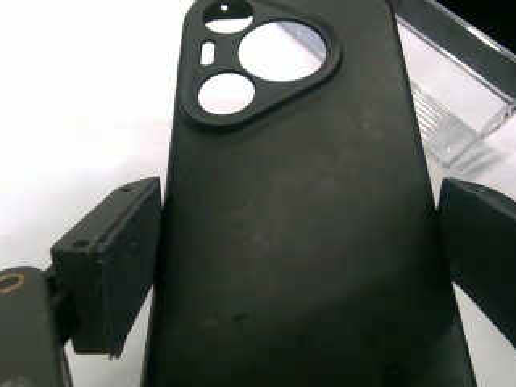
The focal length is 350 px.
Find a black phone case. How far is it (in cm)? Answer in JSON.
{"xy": [303, 297], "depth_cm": 8.5}
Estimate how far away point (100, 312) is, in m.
0.068
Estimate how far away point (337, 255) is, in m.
0.089
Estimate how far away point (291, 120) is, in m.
0.104
